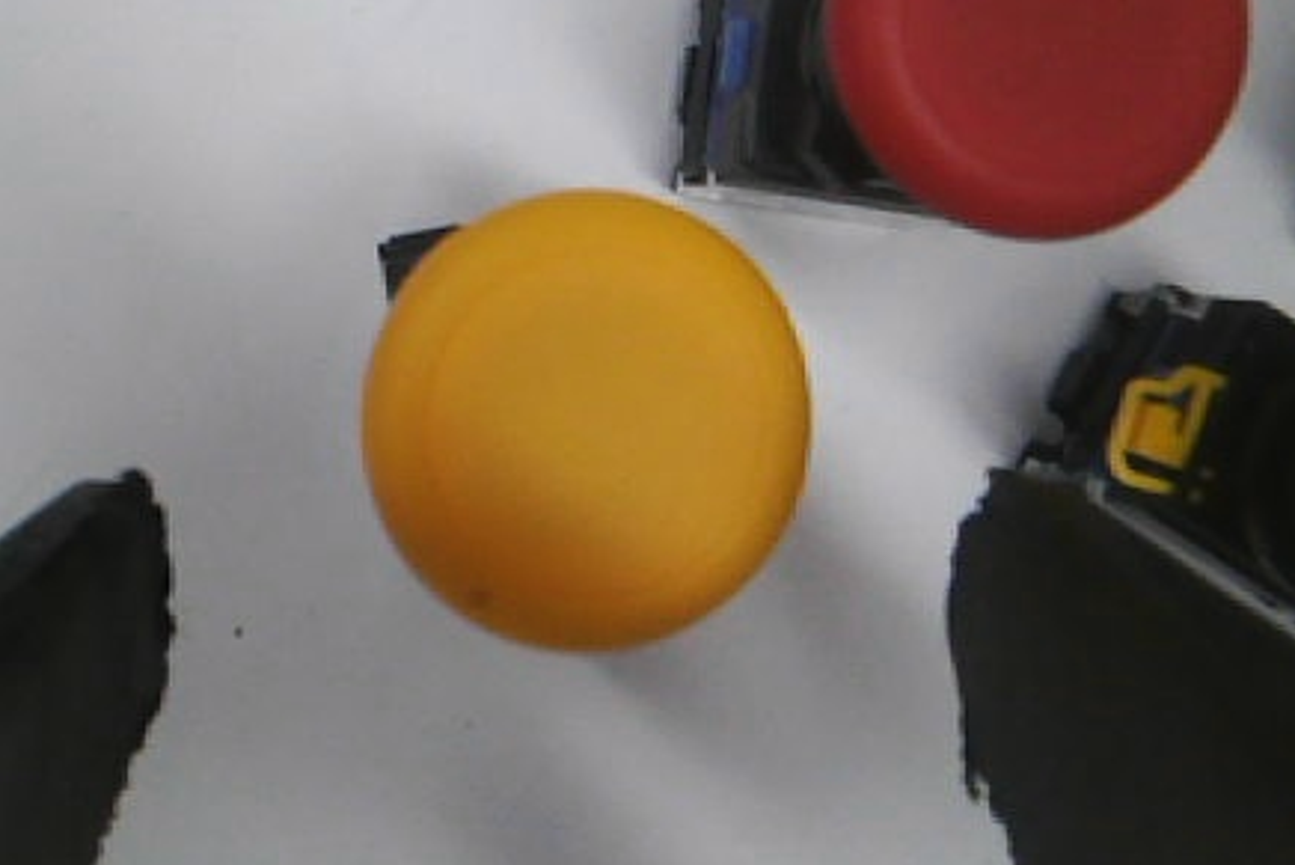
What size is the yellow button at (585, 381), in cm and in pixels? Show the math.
Actual span ~ 3.8 cm
Edge pixels: (585, 191), (585, 646)
Span in pixels = 646 - 191 = 455 px
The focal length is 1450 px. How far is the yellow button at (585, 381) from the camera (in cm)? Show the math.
Distance = focal length * actual span / span in pixels = 1450 * 3.8 / 455 = 12.1 cm
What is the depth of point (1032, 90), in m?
0.126
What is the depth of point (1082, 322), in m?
0.207
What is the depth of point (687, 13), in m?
0.200
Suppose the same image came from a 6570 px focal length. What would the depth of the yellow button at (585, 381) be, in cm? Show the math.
Distance = focal length * actual span / span in pixels = 6570 * 3.8 / 455 = 54.9 cm
